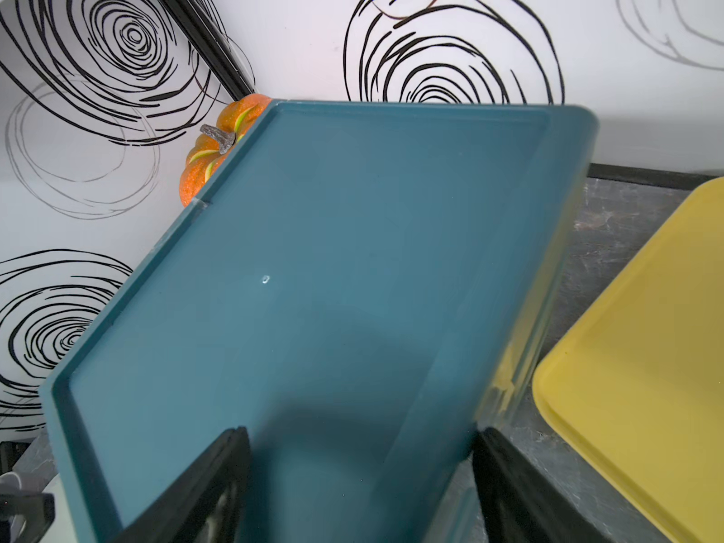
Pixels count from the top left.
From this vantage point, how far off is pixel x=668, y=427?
8.6 in
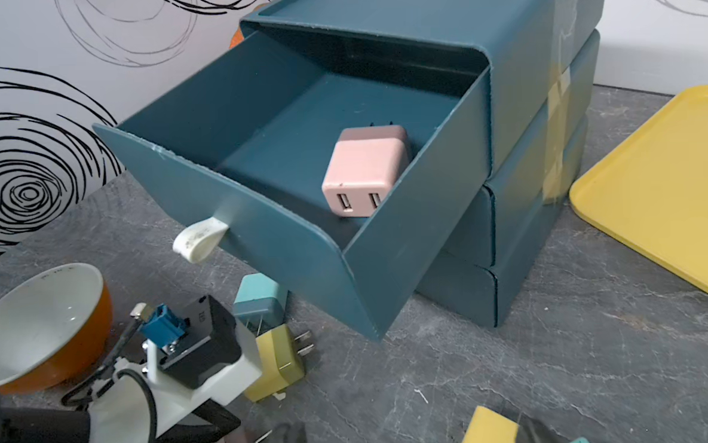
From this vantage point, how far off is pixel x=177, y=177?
7.9 in
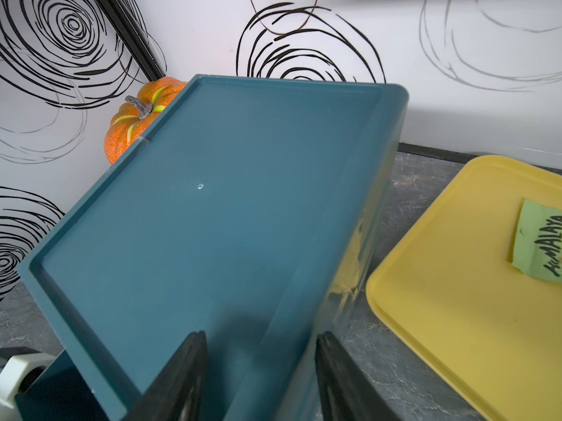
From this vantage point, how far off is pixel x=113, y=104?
22.3 in
